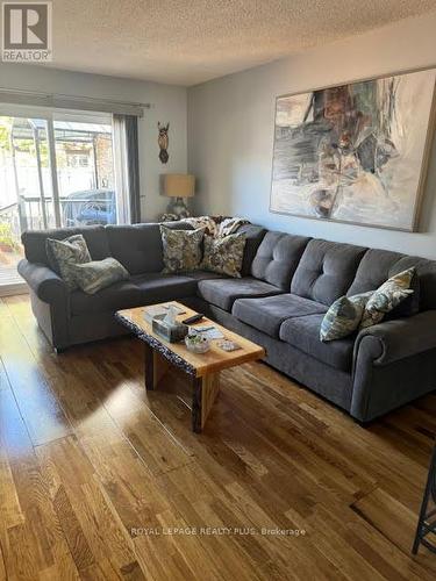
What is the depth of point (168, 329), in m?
2.381
